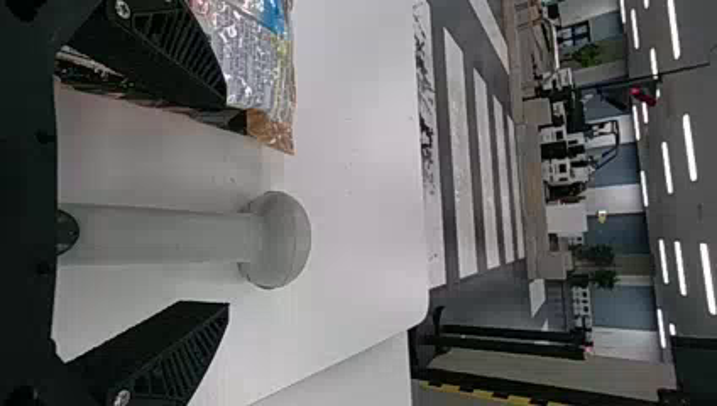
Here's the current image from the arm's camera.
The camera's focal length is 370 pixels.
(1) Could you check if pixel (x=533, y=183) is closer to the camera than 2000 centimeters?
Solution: yes
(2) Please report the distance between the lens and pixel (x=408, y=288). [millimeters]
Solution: 533
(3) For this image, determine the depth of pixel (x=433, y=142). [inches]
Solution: 112.0
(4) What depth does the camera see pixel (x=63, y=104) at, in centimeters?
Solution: 19.7
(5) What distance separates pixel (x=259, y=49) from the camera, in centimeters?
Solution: 25.4
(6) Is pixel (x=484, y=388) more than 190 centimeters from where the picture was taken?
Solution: no
